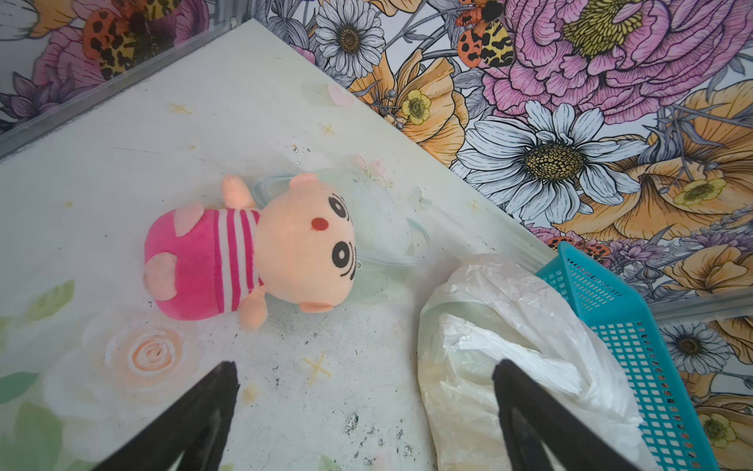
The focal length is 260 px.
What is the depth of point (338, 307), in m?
0.30
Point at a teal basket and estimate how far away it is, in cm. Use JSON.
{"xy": [608, 305], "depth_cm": 52.3}
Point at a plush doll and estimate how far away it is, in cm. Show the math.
Location: (220, 257)
Edges: (248, 189), (251, 328)
Size in pixels = √((251 − 248)² + (328 − 189)²) = 139 px
Real size ≈ 11.4 cm
Depth = focal length × real size ÷ size in pixels = 260 × 11.4 ÷ 139 = 21.3 cm
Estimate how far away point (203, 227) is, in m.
0.20
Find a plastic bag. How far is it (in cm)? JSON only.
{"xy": [495, 314], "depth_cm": 26.4}
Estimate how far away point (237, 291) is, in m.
0.21
